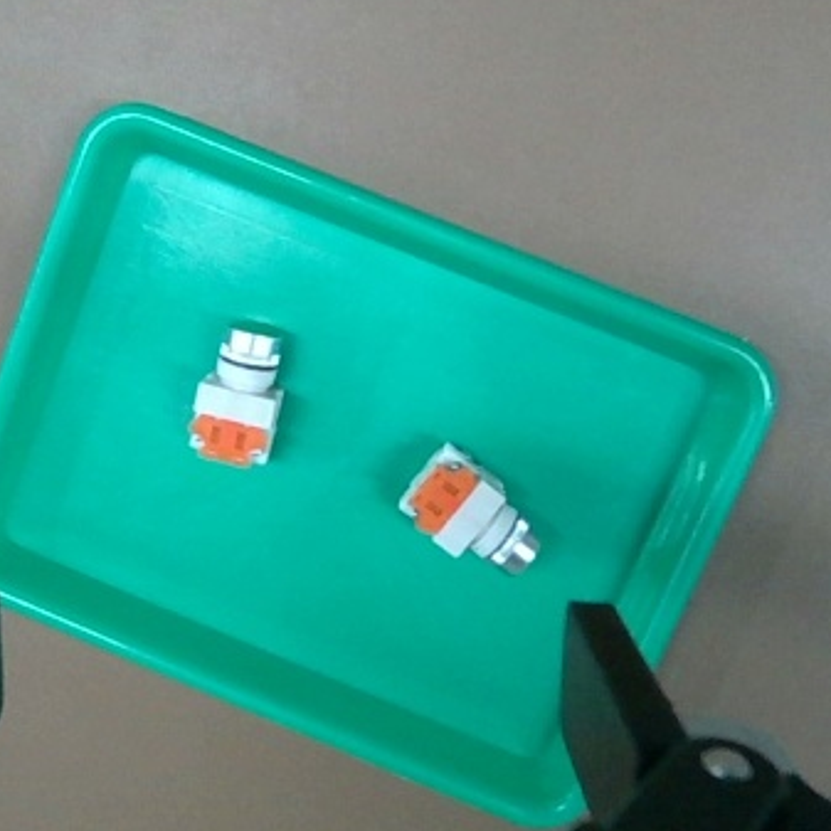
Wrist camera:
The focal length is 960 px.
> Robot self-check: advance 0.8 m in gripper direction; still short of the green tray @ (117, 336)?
No
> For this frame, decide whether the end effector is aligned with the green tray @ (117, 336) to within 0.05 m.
No
